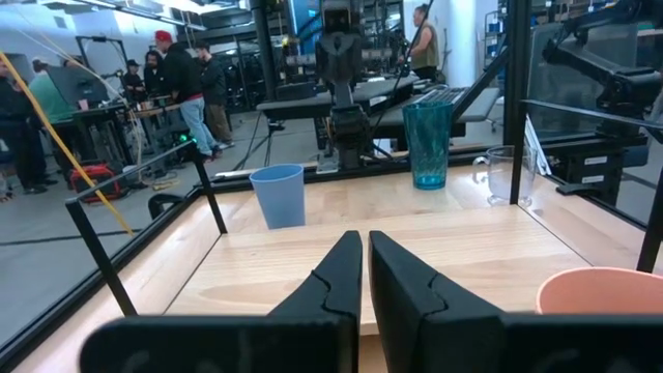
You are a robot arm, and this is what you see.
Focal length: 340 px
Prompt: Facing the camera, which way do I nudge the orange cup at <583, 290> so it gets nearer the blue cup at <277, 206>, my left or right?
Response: right

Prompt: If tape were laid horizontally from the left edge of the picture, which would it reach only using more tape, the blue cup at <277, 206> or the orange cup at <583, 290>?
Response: the orange cup

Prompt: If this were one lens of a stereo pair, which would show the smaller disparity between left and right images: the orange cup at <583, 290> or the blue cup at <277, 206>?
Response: the blue cup

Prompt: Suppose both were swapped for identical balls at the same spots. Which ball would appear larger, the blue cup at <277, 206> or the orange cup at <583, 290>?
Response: the orange cup

